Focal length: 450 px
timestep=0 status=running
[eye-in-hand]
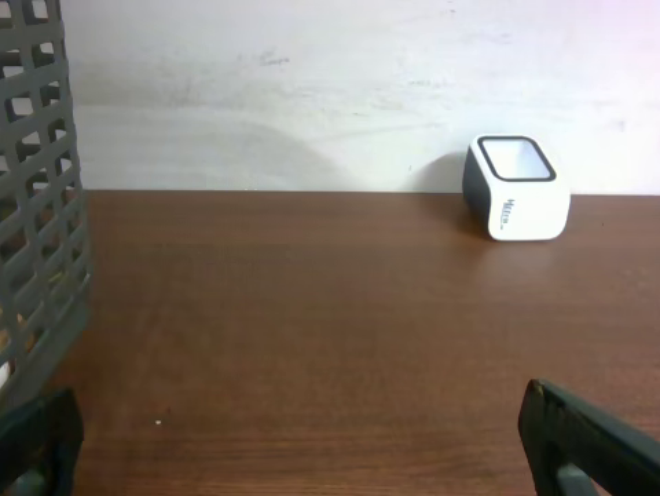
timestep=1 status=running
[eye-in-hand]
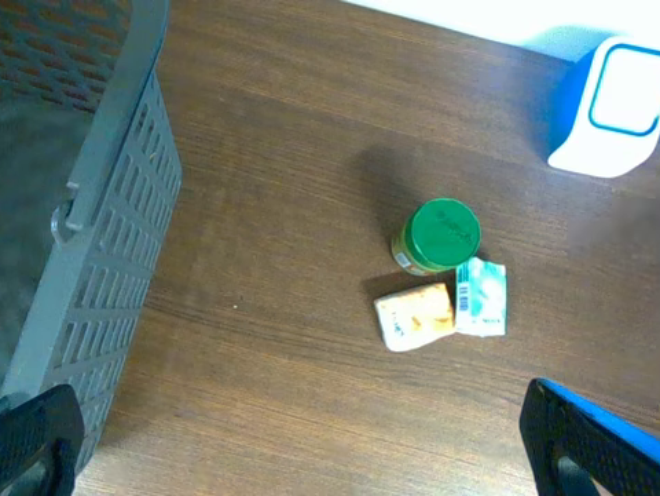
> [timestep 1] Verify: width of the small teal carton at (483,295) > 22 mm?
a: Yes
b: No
a
